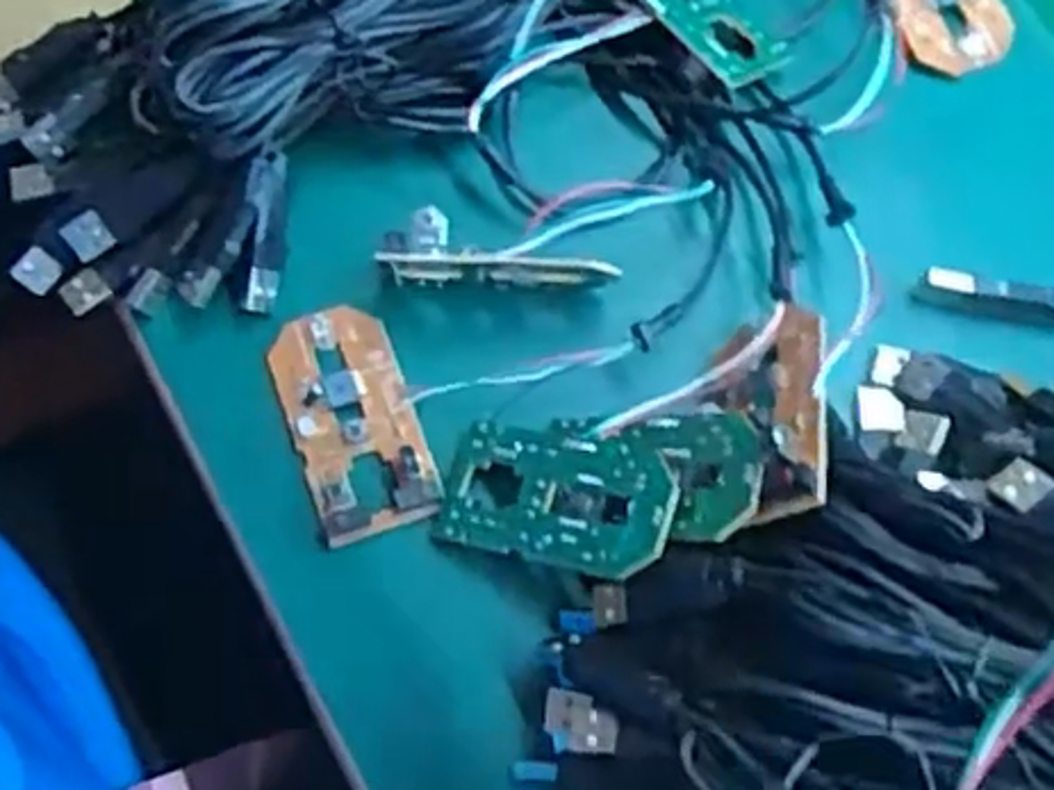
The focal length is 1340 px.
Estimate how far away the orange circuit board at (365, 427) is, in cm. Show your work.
Edge pixels: (319, 310), (390, 532)
Real size ~ 6.8 cm
Size in pixels = sqrt((390 - 319)**2 + (532 - 310)**2) = 233 px
Depth = focal length * real size / size in pixels = 1340 * 6.8 / 233 = 39.1 cm
